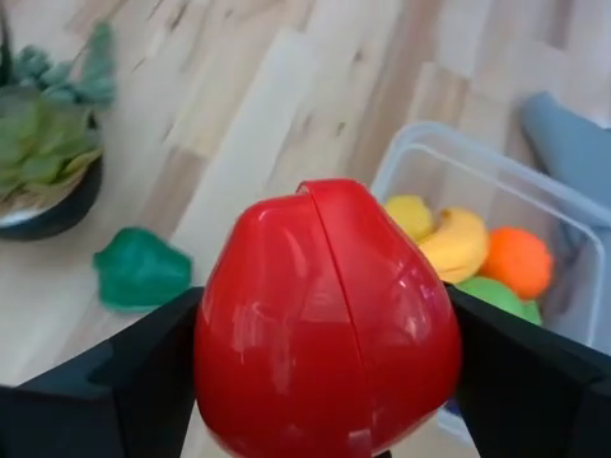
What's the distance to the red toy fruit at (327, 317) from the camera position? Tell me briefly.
Maybe 73 mm.

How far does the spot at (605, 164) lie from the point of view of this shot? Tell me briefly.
Roughly 348 mm.

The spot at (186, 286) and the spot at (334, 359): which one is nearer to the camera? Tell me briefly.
The closer one is the spot at (334, 359).

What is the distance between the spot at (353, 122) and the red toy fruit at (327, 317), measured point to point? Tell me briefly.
It comes to 289 mm.

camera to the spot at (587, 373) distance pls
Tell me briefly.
Around 63 mm.

